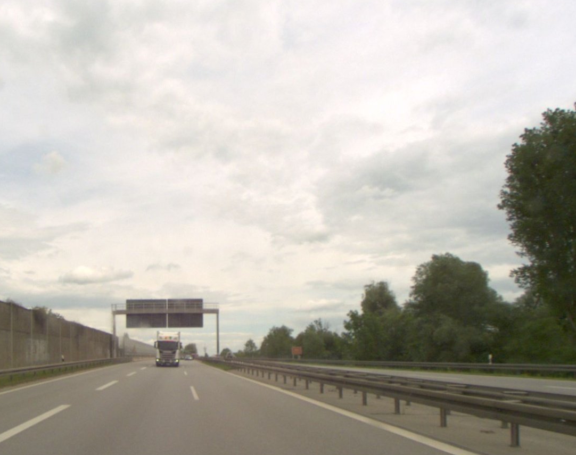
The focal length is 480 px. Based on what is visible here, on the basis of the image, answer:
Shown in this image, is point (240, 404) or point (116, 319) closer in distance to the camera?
point (240, 404)

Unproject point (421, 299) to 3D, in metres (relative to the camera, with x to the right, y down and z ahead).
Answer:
(17.81, 10.50, 72.44)

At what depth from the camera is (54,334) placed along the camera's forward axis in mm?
34222

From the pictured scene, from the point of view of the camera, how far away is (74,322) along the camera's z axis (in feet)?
136

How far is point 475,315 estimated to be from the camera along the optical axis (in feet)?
240

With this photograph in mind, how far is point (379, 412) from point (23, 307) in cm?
2403

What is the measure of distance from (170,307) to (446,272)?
37802mm

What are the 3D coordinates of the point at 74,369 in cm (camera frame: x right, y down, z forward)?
(-1665, 1051, 3425)

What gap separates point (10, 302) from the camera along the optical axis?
25.8m

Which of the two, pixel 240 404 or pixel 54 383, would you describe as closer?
pixel 240 404

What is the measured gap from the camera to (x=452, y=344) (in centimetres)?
6936

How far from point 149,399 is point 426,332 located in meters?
61.5

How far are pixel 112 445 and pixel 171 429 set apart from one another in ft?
6.15

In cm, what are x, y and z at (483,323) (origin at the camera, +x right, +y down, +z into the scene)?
(2626, 1390, 7350)

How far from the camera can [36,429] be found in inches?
355

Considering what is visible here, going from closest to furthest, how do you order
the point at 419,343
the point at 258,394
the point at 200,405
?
the point at 200,405
the point at 258,394
the point at 419,343

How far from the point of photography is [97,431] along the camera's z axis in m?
8.87

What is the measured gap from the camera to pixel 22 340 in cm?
2684

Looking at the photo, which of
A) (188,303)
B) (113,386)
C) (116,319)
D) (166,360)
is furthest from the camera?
(188,303)

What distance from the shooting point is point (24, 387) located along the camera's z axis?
19.6 m

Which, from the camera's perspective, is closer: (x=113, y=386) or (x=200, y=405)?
(x=200, y=405)

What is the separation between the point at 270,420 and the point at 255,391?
7351 mm

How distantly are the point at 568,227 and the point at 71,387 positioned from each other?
65.5 metres
